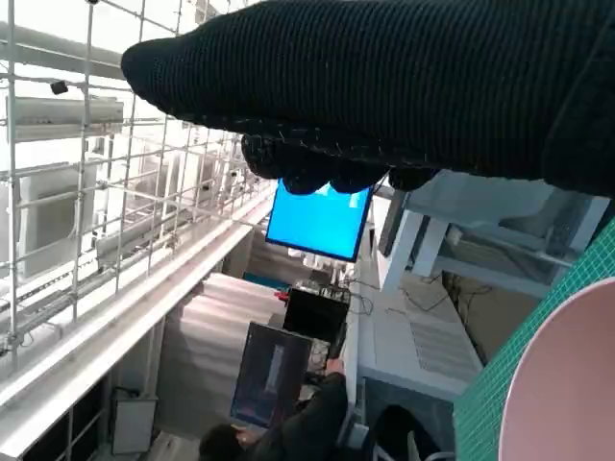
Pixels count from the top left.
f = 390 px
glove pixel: (404, 86)
